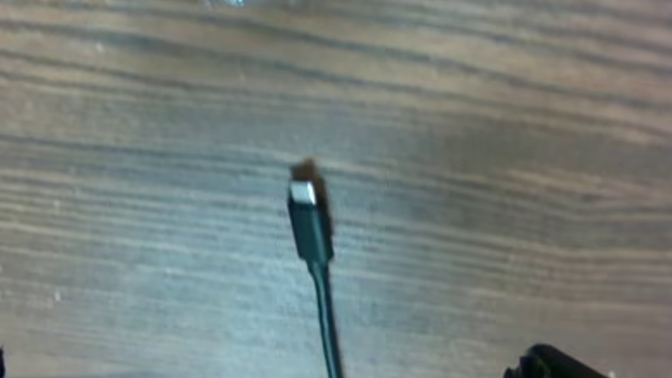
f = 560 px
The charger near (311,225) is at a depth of 7 in.
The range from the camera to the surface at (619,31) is 6 in.
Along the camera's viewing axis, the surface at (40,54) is 6 in out.
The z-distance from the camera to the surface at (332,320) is 8 in.
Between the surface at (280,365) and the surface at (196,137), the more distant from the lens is the surface at (280,365).
